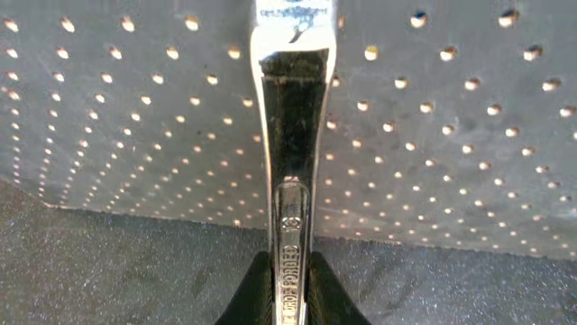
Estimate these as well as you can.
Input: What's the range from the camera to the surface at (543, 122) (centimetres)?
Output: 11.9 centimetres
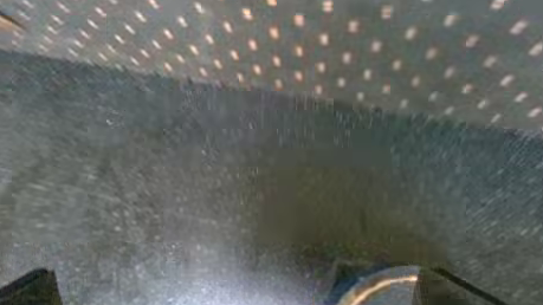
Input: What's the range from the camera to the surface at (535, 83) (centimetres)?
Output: 20.2 centimetres
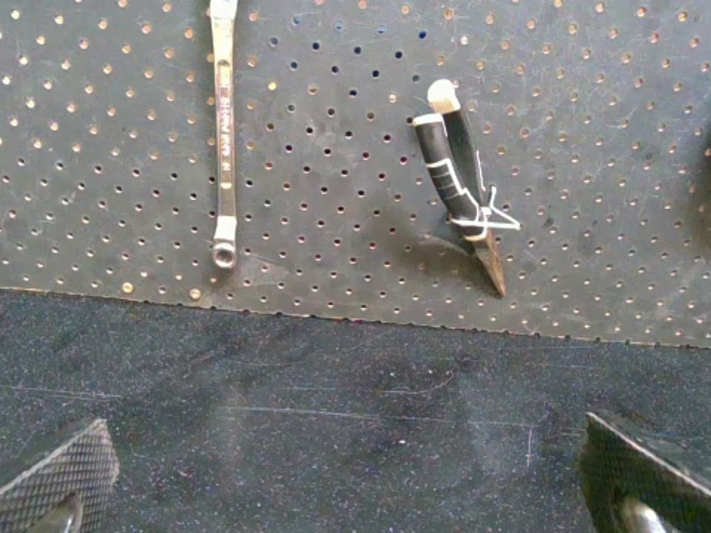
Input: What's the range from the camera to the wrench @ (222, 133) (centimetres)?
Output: 30.6 centimetres
